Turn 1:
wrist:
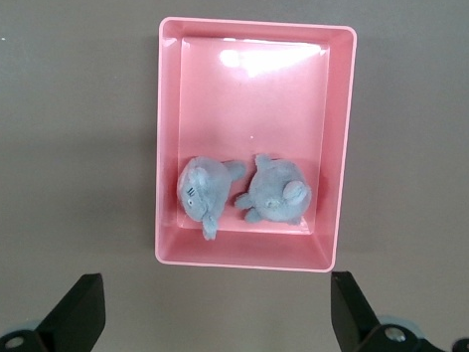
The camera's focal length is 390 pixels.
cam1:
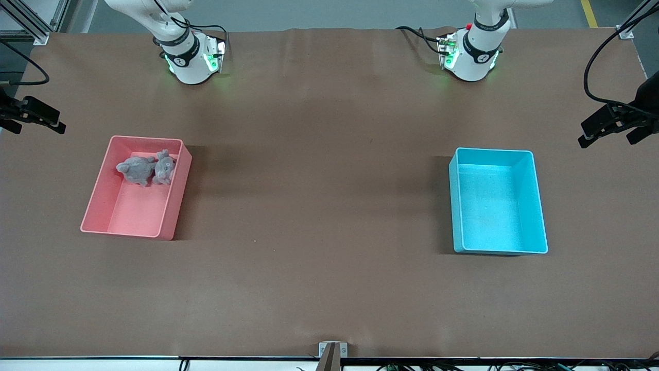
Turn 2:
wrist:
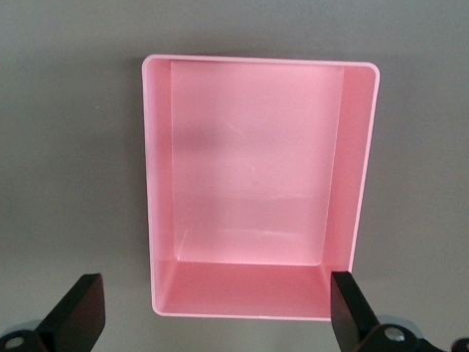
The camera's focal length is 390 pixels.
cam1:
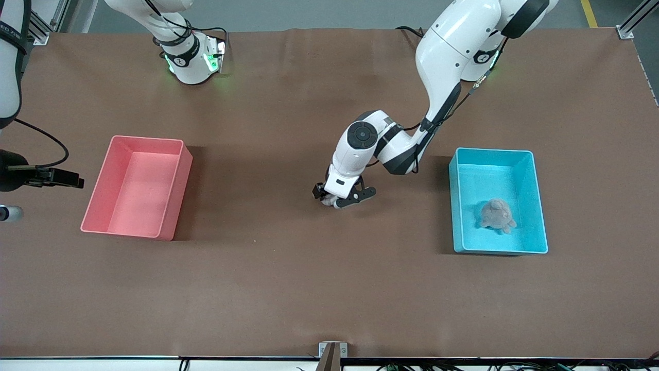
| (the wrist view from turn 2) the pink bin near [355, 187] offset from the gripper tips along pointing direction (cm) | 28 |
